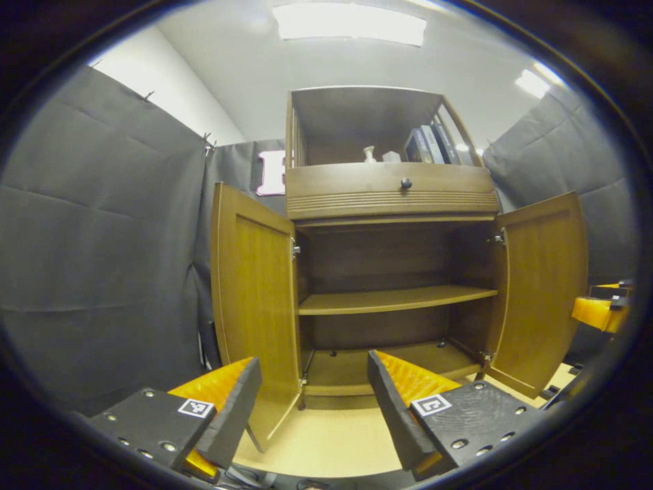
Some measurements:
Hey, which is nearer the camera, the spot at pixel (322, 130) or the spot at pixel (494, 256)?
The spot at pixel (494, 256) is closer to the camera.

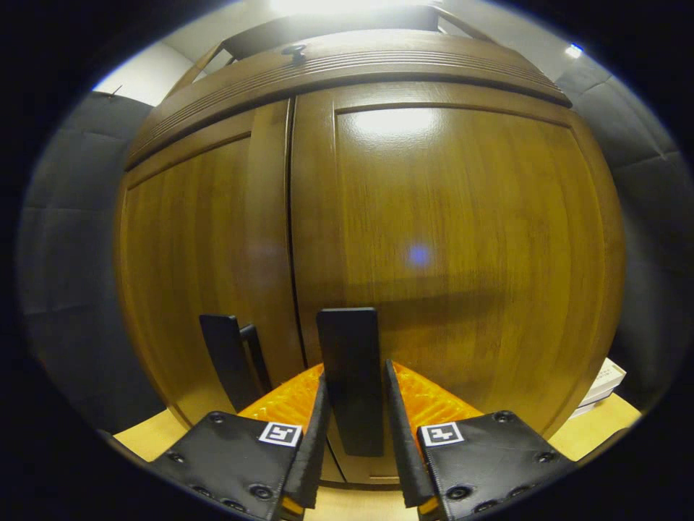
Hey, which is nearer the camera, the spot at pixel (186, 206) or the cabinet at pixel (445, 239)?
The cabinet at pixel (445, 239) is closer to the camera.

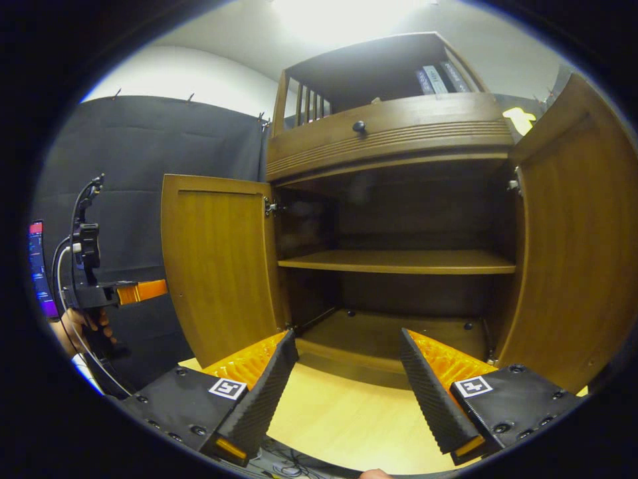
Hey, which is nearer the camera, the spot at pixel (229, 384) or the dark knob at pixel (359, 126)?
The spot at pixel (229, 384) is closer to the camera.

